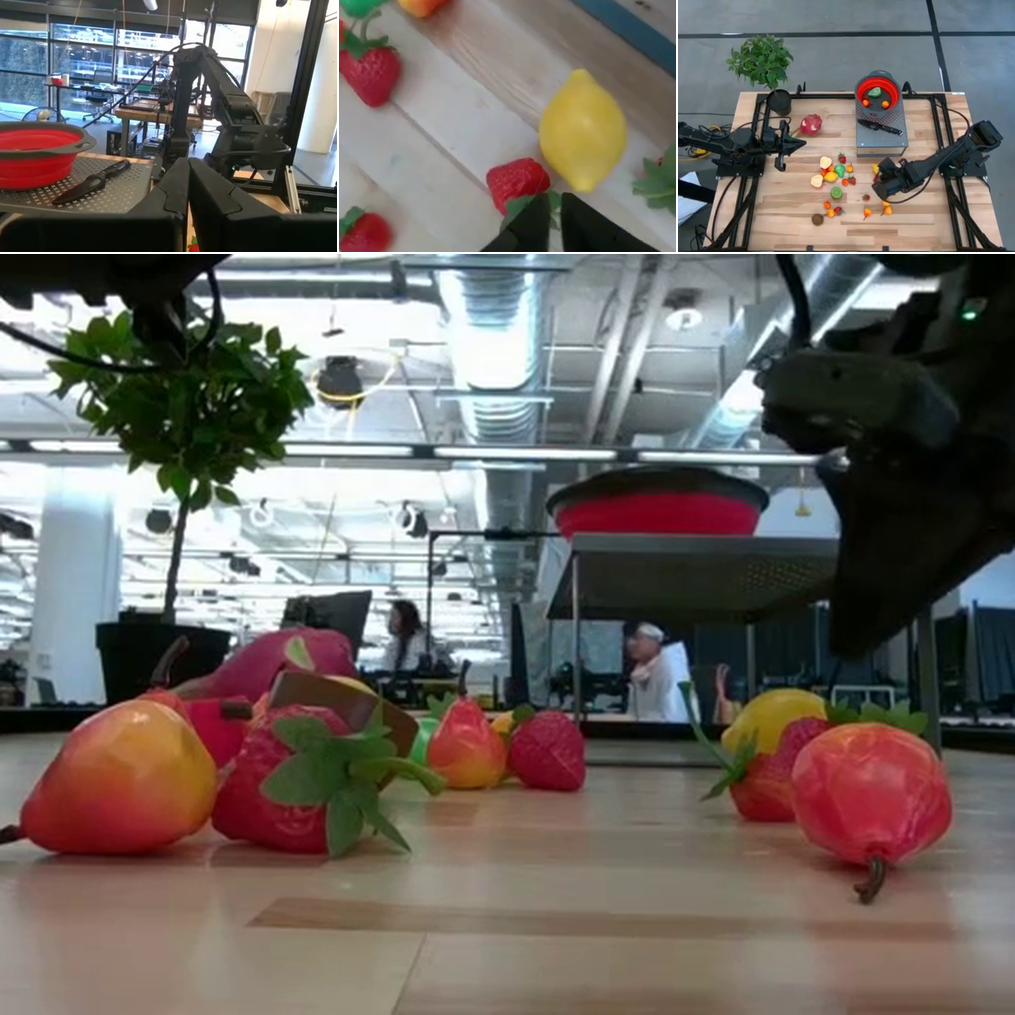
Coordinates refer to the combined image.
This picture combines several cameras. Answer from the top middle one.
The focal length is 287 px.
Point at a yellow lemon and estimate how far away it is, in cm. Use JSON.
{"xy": [582, 127], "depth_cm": 12.9}
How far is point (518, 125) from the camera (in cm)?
17.2
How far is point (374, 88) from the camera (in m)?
0.16
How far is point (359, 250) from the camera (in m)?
0.16
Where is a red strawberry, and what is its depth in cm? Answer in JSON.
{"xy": [520, 182], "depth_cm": 14.6}
